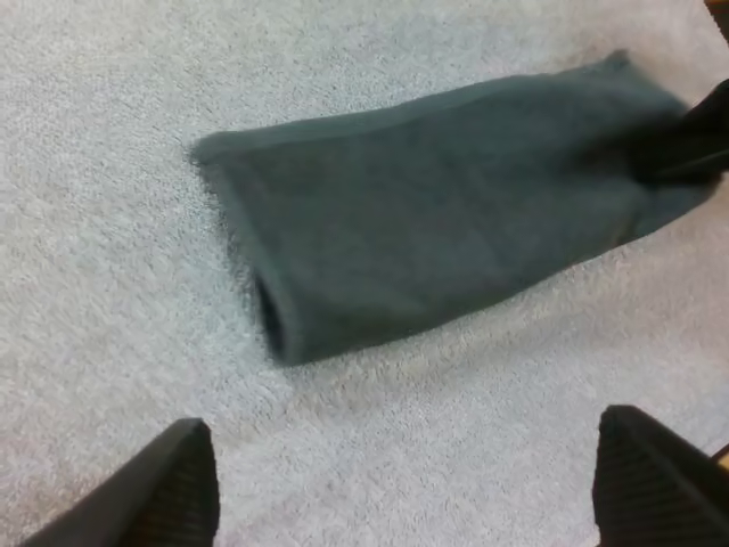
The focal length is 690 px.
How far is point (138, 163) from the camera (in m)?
0.348
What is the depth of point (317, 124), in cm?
40.2
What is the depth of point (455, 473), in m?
0.371
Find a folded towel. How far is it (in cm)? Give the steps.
Pixel: (444, 217)
Opposite edges: (453, 90), (497, 302)
Size in pixels = sqrt((497 - 453)**2 + (302 - 90)**2) = 217 px
Real size ~ 14.5 cm
Depth = focal length * real size / size in pixels = 690 * 14.5 / 217 = 46.1 cm
